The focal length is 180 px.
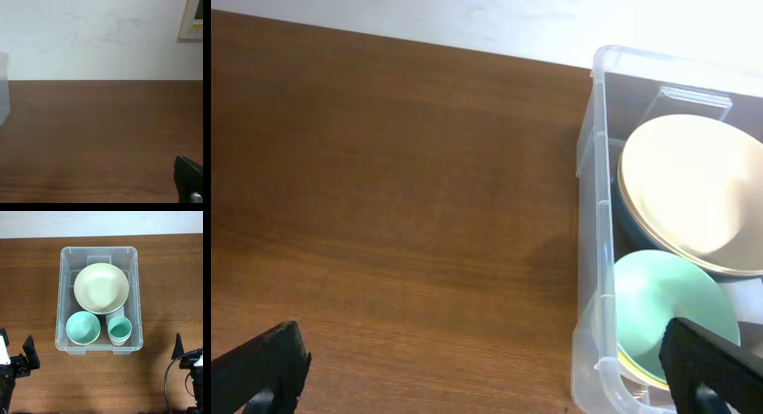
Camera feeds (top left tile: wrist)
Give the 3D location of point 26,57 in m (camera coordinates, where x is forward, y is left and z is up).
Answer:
(0.557, 0.238, 0.140)

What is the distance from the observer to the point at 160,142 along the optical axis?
376mm

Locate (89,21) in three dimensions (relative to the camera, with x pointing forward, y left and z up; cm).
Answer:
(53.4, 3.5, 23.4)

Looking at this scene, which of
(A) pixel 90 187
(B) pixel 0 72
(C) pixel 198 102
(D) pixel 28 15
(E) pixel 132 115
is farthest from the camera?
(C) pixel 198 102

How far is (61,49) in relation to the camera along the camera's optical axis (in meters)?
0.561

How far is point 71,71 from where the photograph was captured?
0.599 meters

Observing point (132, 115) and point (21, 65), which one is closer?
point (132, 115)

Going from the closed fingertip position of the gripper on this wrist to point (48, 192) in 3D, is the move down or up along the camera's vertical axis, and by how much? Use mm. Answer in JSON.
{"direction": "down", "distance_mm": 98}

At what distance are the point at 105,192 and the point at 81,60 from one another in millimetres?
420

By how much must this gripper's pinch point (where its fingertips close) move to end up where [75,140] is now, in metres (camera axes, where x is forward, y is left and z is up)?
(0.265, 0.040, -0.043)

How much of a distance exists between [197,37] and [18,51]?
554 mm

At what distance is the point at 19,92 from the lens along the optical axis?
20.38 inches

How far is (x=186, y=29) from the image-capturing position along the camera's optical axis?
58.1 cm

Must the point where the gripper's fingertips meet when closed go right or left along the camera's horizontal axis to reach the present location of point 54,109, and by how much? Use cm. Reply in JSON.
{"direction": "left", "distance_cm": 10.6}

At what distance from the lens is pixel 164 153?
1.154ft

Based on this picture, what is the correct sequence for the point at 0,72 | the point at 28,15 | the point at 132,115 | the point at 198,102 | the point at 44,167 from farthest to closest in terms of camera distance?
the point at 198,102 → the point at 28,15 → the point at 132,115 → the point at 0,72 → the point at 44,167

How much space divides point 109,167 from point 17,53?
0.447 m

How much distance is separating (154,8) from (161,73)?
0.685 feet

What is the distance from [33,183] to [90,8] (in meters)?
0.469

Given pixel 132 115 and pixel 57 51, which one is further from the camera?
pixel 57 51

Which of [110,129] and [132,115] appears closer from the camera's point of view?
[110,129]

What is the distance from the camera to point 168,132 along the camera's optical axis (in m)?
0.408

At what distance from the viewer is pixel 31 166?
29.4cm

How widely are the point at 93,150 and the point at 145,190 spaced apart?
10.8 cm

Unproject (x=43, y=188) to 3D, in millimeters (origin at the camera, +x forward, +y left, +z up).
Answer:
(263, 87, -129)

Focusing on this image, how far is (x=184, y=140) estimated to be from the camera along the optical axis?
39.0 centimetres

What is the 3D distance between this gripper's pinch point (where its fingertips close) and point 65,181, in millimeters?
208
